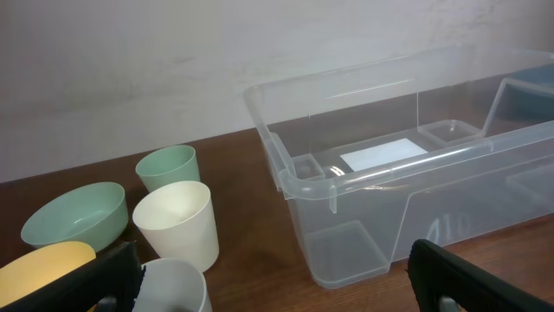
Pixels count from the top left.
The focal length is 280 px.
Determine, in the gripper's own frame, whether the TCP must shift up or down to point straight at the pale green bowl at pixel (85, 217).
Shift down.
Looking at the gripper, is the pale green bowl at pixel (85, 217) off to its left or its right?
Easy: left.
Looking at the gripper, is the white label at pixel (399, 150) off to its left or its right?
Easy: right.
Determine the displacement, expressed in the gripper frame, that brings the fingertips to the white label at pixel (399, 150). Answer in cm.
The gripper should go 19.8 cm right, 11.9 cm down and 34.3 cm forward.
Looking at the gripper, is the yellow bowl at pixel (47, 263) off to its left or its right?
Easy: left.
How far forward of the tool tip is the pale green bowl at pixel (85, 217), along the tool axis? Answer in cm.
26.1 cm from the fingertips.
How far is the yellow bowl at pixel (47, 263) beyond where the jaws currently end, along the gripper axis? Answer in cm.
I'd say 14.9 cm.
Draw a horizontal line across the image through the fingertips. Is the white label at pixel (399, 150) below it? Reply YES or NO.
NO.
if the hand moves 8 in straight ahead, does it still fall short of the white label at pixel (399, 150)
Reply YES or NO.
YES.
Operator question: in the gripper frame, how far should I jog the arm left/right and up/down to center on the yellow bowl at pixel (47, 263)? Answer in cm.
The sideways and vertical offset from the gripper's axis to the yellow bowl at pixel (47, 263) is 25.0 cm left and 16.6 cm down.
